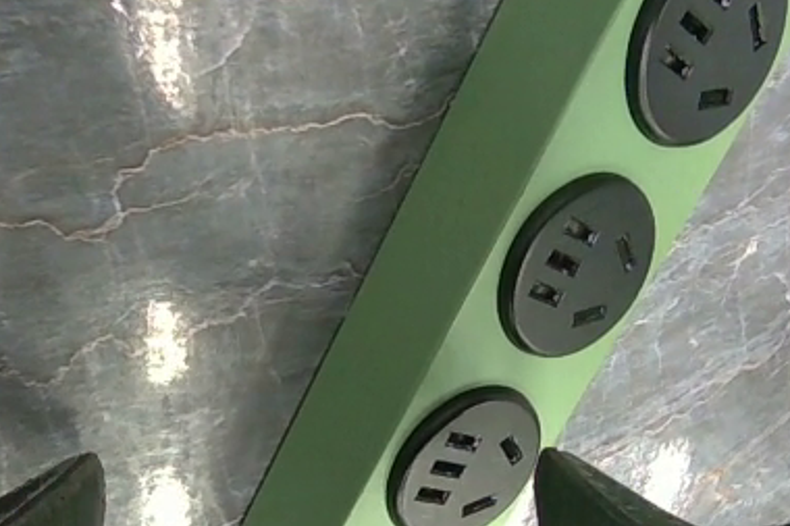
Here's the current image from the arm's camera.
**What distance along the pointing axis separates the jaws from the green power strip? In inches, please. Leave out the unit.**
1.6

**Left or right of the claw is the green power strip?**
right

